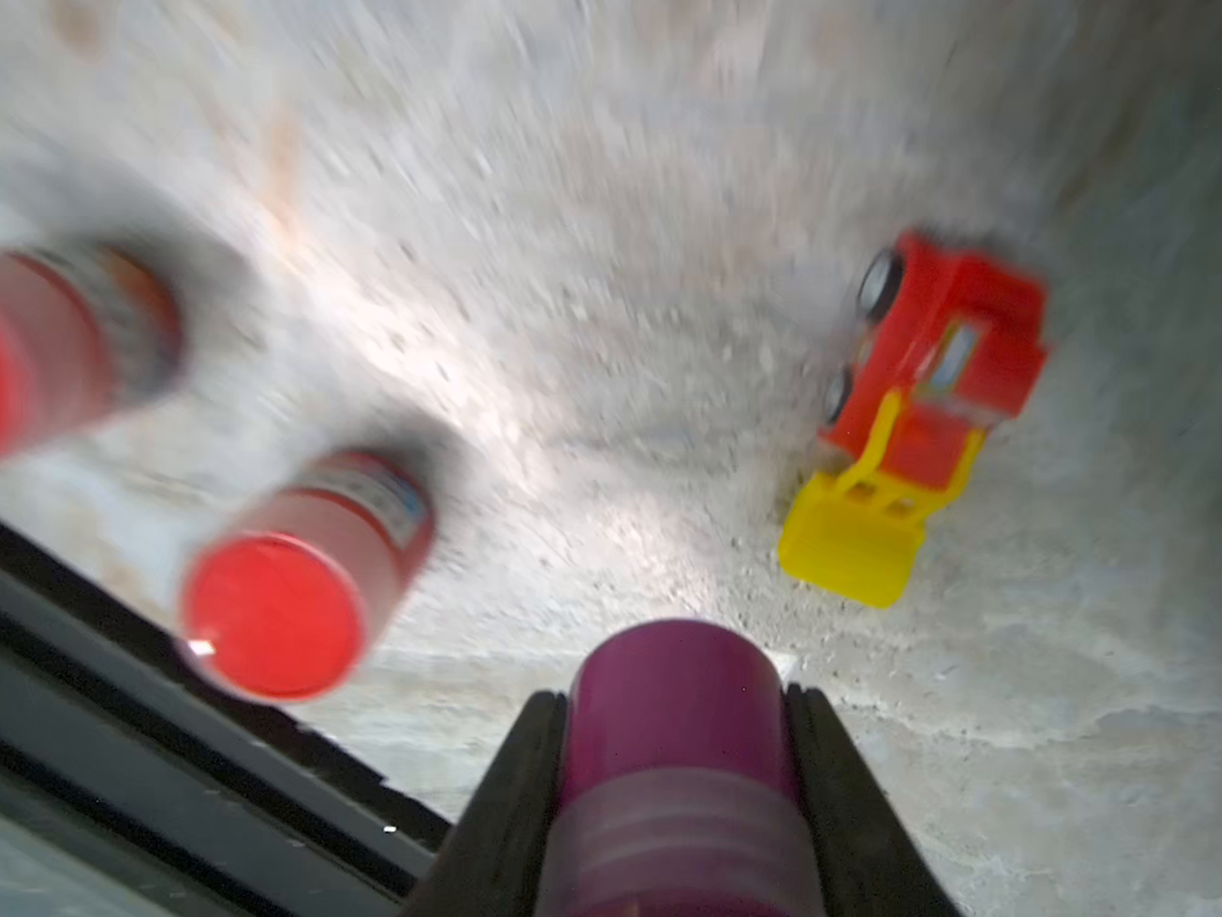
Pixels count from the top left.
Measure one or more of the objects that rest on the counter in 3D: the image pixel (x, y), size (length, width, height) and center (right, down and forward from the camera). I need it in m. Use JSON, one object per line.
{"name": "red cap bottle", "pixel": [284, 605], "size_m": [0.035, 0.030, 0.035], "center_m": [-0.056, 0.016, 0.129]}

